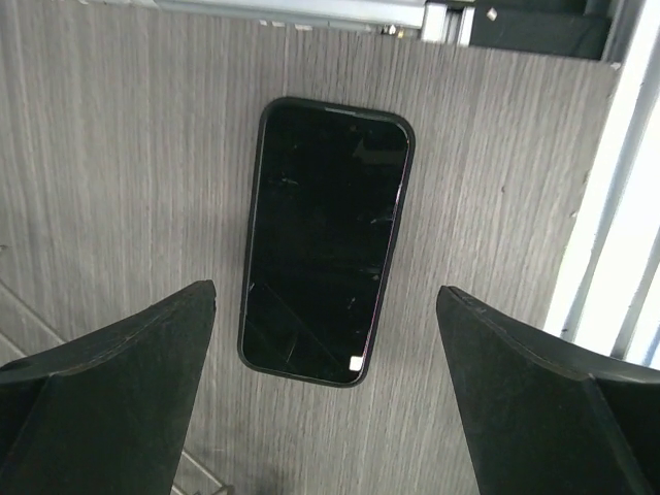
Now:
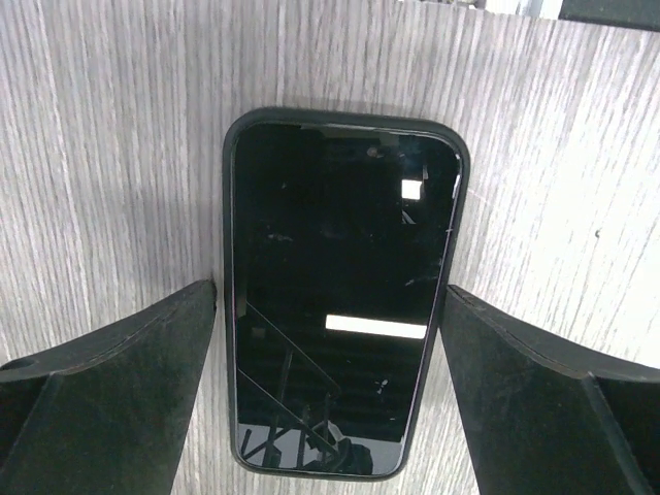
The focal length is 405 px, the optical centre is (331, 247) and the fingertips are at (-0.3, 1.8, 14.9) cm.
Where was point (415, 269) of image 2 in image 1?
[377, 212]
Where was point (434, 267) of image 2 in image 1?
[390, 211]
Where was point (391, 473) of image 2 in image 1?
[355, 382]
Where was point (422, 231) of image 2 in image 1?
[383, 184]
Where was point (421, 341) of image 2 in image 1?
[380, 268]
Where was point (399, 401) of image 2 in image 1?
[364, 317]
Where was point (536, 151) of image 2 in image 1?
[453, 129]
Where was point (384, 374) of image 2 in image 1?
[353, 294]
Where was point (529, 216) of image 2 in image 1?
[452, 175]
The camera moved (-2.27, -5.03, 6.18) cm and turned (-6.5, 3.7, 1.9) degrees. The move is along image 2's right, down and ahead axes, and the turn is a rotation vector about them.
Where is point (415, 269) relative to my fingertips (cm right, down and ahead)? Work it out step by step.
Same point in image 1: (377, 212)
Lens distortion: small
With the camera's turn undone = (377, 212) rotated by (6.5, -3.7, -1.9) degrees = (349, 164)
Disparity in y = 164 - 269 = -105 px
Pixels from centre = 164 - 247 = -83 px
Depth = (focal length × move down - pixels from centre × move ahead) / disparity = (405 × (-5.03) - (-83) × 6.18) / (-105) = (-2037.15 - (-512.94)) / (-105) = -1524.21 / (-105) = 14.5 cm
Right of the camera = (x - centre x) × depth / focal length = (415 - 331) × 14.5 / 405 = 3.0 cm
Down from the camera = (y - centre y) × depth / focal length = (269 - 247) × 14.5 / 405 = 0.8 cm
From the fingertips = (right, down, depth) - fingertips = (3.0, 0.8, 14.5) - (-0.3, 1.8, 14.9) = (3.3, -1.0, -0.4) cm
Is that point where the fingertips would close? maybe
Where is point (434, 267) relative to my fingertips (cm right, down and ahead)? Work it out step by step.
Same point in image 1: (390, 211)
Lens distortion: small
With the camera's turn undone = (390, 211) rotated by (6.5, -3.7, -1.9) degrees = (362, 163)
Disparity in y = 163 - 267 = -104 px
Pixels from centre = 163 - 247 = -84 px
Depth = (focal length × move down - pixels from centre × move ahead) / disparity = (405 × (-5.03) - (-84) × 6.18) / (-104) = (-2037.15 - (-519.12)) / (-104) = -1518.03 / (-104) = 14.6 cm
Right of the camera = (x - centre x) × depth / focal length = (434 - 331) × 14.6 / 405 = 3.7 cm
Down from the camera = (y - centre y) × depth / focal length = (267 - 247) × 14.6 / 405 = 0.7 cm
From the fingertips = (right, down, depth) - fingertips = (3.7, 0.7, 14.6) - (-0.3, 1.8, 14.9) = (4.0, -1.1, -0.3) cm
Is that point where the fingertips would close? maybe
